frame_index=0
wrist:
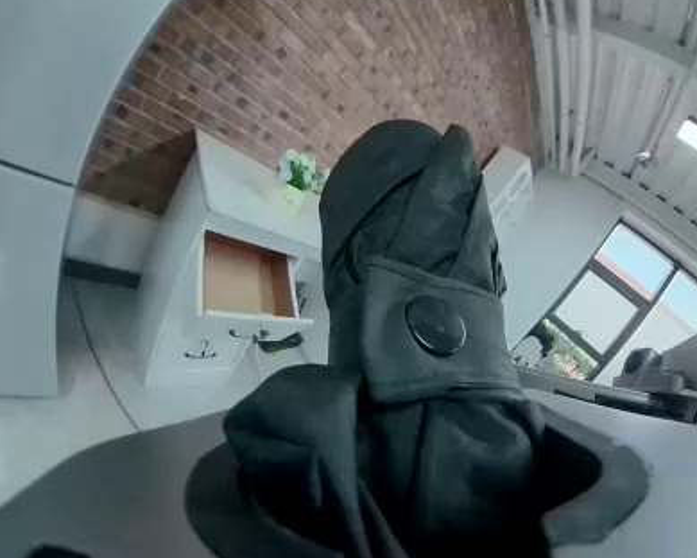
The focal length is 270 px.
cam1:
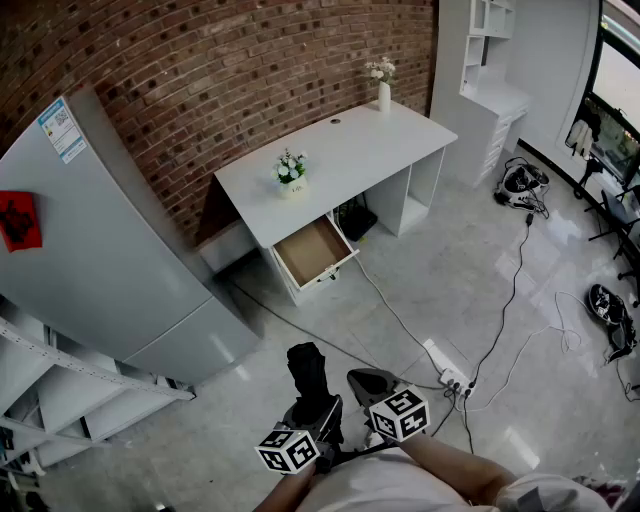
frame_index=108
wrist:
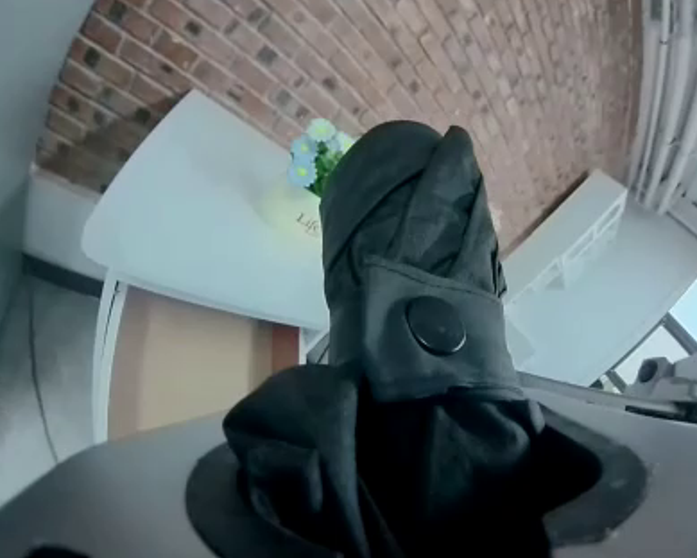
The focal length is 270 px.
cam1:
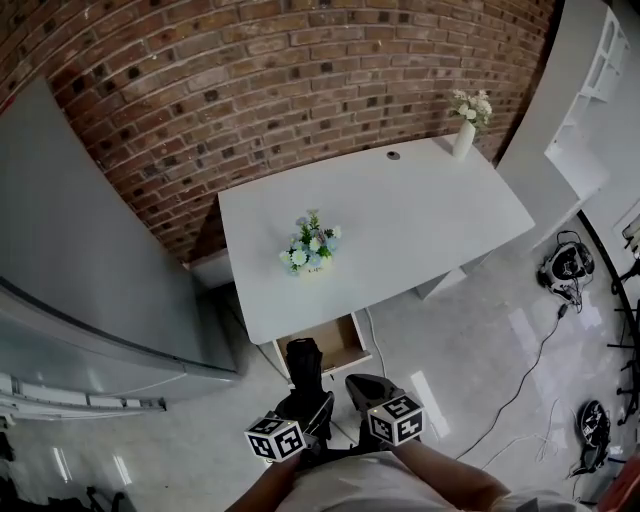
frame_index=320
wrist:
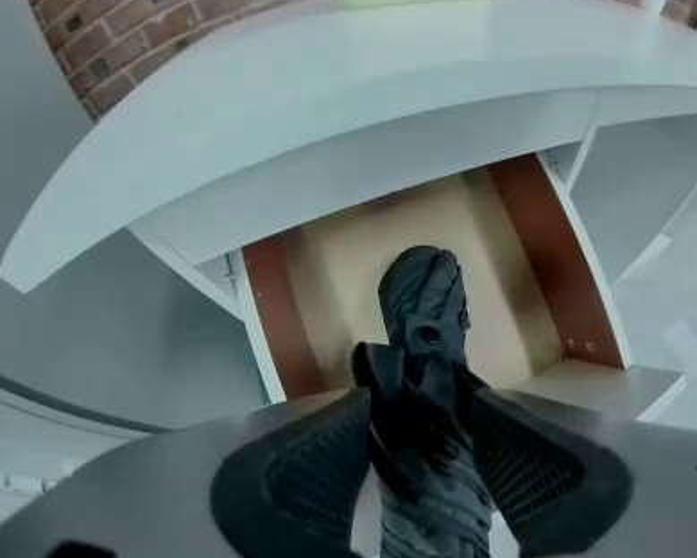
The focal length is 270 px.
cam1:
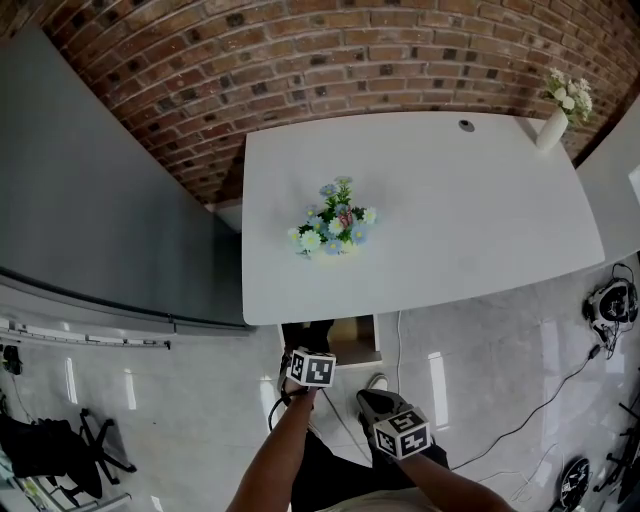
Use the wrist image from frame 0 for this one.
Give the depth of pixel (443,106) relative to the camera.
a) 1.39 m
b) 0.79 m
a
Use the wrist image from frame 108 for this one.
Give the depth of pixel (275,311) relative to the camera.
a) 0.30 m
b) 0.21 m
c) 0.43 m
a
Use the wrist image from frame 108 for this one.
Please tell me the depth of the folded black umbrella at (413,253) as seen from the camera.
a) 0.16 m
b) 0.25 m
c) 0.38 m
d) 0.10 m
d
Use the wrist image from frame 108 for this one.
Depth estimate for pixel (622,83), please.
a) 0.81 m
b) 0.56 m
a
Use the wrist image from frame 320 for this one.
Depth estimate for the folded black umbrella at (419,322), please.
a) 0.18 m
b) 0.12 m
a
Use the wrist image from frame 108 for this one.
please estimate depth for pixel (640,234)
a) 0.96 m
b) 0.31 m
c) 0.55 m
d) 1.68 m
d
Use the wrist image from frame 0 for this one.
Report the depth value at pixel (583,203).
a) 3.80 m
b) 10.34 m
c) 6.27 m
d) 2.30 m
d
